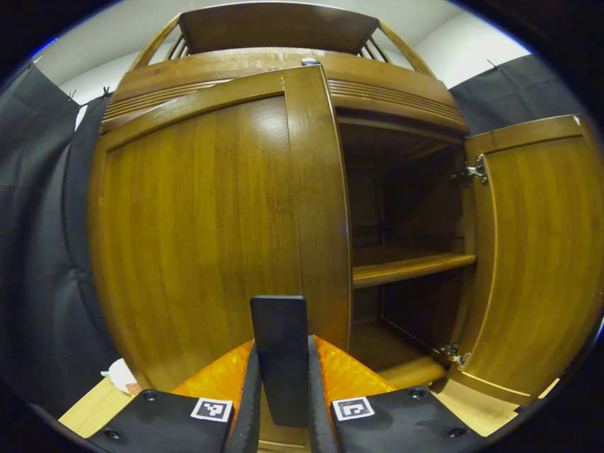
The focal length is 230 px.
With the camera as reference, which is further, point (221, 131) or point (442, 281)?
point (442, 281)

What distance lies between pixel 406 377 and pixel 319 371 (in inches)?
16.67

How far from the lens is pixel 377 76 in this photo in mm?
253

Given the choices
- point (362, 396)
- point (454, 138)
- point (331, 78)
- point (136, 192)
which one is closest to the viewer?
point (362, 396)

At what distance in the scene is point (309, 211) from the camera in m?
0.137

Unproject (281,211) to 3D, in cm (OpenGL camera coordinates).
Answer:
(-1.3, 1.1, -14.2)

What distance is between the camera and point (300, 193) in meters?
0.138

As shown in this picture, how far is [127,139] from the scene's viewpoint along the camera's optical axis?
14.9cm

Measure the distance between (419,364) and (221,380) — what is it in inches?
19.57

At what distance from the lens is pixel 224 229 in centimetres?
15.0

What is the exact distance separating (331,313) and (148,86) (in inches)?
13.92

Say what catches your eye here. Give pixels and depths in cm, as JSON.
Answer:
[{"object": "shoe cabinet", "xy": [283, 71], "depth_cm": 13.9}]

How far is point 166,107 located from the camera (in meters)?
0.150

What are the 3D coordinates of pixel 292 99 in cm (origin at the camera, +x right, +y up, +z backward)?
(-0.4, 10.5, -14.1)

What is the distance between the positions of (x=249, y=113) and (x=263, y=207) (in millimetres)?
84

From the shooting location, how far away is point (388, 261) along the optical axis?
0.365 m

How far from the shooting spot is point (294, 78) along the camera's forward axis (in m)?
0.139

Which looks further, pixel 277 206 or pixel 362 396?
pixel 277 206
